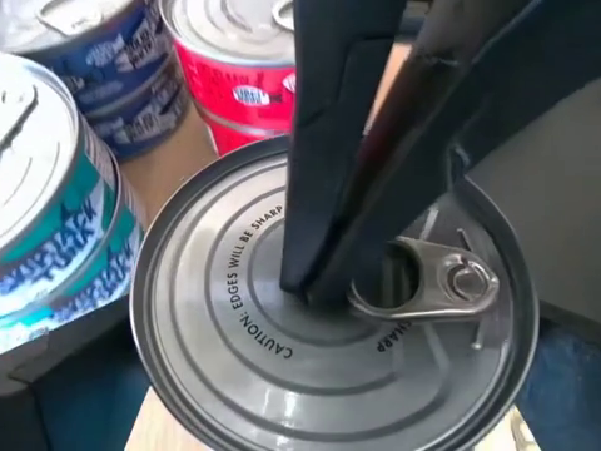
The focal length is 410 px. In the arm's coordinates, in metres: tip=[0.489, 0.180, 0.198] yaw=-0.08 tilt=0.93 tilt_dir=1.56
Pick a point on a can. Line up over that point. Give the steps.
Can: at (258, 327)
Spot straight below the gripper: (325, 299)
Offset right in the picture ≈ -0.014 m
Offset up in the picture ≈ -0.016 m
Picture right, in the arm's axes = (cos(yaw), sin(yaw)) = (cos(-0.08), sin(-0.08)) = (0.997, -0.080)
Picture up, in the arm's axes = (-sin(yaw), cos(yaw)) = (0.080, 0.997)
Move = offset right × picture right + offset up × picture up = -0.014 × (0.997, -0.080) + (-0.016) × (0.080, 0.997) = (-0.015, -0.015) m
New position = tip + move = (0.489, 0.180) + (-0.015, -0.015) = (0.474, 0.165) m
Length of the move = √((-0.015)² + (-0.015)²) = 0.021 m
Lined up already (within 0.02 m)? 0.021 ≥ 0.02, so no
